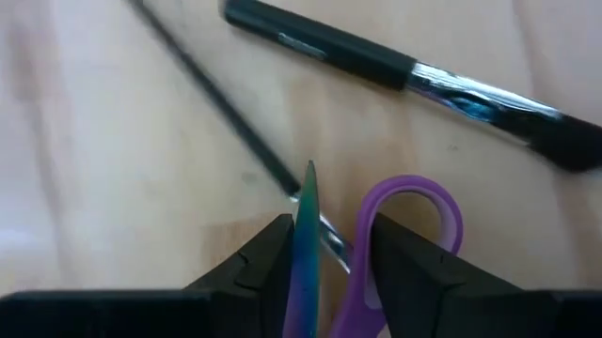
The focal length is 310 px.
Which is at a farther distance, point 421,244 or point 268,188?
point 268,188

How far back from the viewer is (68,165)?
116 millimetres

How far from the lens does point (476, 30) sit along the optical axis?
0.348 feet

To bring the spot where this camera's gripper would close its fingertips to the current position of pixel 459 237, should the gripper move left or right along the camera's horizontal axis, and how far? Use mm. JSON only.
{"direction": "right", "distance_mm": 39}

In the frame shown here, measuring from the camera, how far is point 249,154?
11.1cm

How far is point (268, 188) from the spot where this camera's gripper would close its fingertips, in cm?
2.6

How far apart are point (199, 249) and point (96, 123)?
2.48 inches

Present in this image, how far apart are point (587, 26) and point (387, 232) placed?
0.100 m

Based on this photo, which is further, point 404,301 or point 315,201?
point 315,201

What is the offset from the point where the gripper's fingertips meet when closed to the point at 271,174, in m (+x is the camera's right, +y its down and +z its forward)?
(-0.022, -0.018, 0.000)

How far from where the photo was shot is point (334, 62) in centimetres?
10.4

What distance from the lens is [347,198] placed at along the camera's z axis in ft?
0.352

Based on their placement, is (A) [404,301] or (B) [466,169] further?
(B) [466,169]

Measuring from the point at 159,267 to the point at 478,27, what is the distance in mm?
144

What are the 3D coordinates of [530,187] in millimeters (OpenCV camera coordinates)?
(77, 5, 103)

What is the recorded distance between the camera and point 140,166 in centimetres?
11.4

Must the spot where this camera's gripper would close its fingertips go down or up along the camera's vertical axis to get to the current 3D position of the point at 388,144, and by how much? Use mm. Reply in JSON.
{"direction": "up", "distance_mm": 29}

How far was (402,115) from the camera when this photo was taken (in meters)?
0.107

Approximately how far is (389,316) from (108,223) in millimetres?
105

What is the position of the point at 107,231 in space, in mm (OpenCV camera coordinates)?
(-74, 23, 114)

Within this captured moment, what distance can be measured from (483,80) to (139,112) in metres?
0.126

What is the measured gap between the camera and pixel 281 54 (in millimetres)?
111

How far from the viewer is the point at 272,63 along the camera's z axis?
0.365 feet

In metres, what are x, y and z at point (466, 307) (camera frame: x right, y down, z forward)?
(0.028, 0.024, 0.053)

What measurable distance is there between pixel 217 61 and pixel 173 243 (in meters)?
0.070
